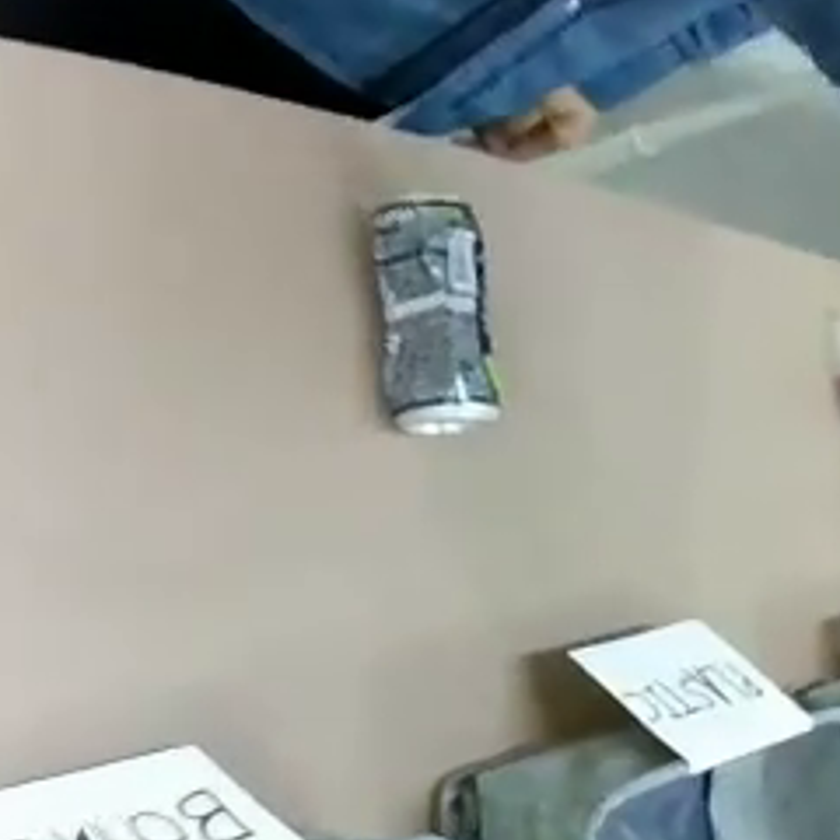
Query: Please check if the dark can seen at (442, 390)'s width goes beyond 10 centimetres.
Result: No.
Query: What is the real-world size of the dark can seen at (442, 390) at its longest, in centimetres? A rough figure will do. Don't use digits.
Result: Twelve centimetres.
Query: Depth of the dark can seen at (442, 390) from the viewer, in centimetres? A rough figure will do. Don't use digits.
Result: Sixty centimetres.
